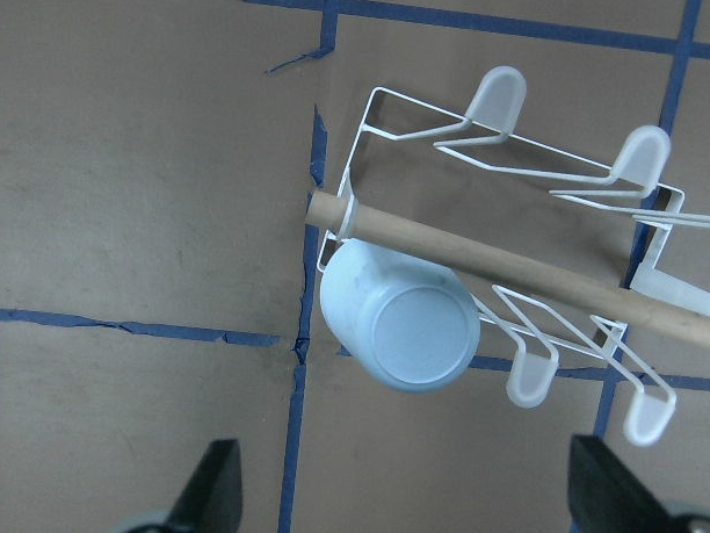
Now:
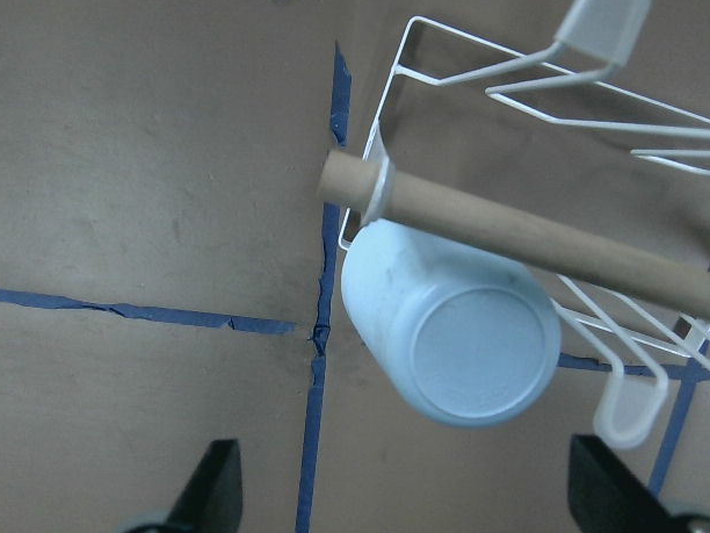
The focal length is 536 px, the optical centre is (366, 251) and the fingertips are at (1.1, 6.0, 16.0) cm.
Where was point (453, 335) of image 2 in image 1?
[402, 322]
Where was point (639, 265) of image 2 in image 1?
[523, 267]
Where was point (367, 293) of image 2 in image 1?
[340, 296]
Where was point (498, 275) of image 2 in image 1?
[432, 278]
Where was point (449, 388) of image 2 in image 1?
[400, 361]
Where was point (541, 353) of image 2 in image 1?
[465, 335]
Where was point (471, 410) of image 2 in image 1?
[416, 378]
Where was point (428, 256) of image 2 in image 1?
[384, 266]
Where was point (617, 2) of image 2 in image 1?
[505, 93]
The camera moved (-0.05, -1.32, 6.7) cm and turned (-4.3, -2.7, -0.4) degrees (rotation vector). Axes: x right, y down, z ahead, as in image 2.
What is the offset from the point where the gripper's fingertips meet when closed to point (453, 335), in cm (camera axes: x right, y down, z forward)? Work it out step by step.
Match in image 1: (402, 322)
Lens distortion: small
Corrected for the turn = (402, 322) rotated by (4.3, 2.7, 0.4) degrees = (427, 282)
Disparity in y = 282 - 335 = -53 px
Pixels from centre = 282 - 251 = 31 px
Depth = (focal length * move down - pixels from centre * move ahead) / disparity = (536 * (-1.32) - 31 * 6.7) / (-53) = (-707.52 - 207.7) / (-53) = -915.22 / (-53) = 17.3 cm
Right of the camera = (x - centre x) * depth / focal length = (453 - 366) * 17.3 / 536 = 2.8 cm
Down from the camera = (y - centre y) * depth / focal length = (335 - 251) * 17.3 / 536 = 2.7 cm
Offset = (right, down, depth) - fingertips = (2.8, 2.7, 17.3) - (1.1, 6.0, 16.0) = (1.7, -3.3, 1.3) cm
Is that point where the fingertips would close? no
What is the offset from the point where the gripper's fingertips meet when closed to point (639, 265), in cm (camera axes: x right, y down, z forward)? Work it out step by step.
Match in image 1: (523, 267)
Lens distortion: small
Corrected for the turn = (523, 267) rotated by (4.3, 2.7, 0.4) degrees = (551, 228)
Disparity in x = 551 - 639 = -88 px
Pixels from centre = 551 - 366 = 185 px
Depth = (focal length * move right - pixels from centre * move ahead) / disparity = (536 * (-0.05) - 185 * 6.7) / (-88) = (-26.8 - 1239.5) / (-88) = -1266.3 / (-88) = 14.4 cm
Right of the camera = (x - centre x) * depth / focal length = (639 - 366) * 14.4 / 536 = 7.3 cm
Down from the camera = (y - centre y) * depth / focal length = (265 - 251) * 14.4 / 536 = 0.4 cm
Offset = (right, down, depth) - fingertips = (7.3, 0.4, 14.4) - (1.1, 6.0, 16.0) = (6.2, -5.6, -1.6) cm
Is that point where the fingertips would close? no
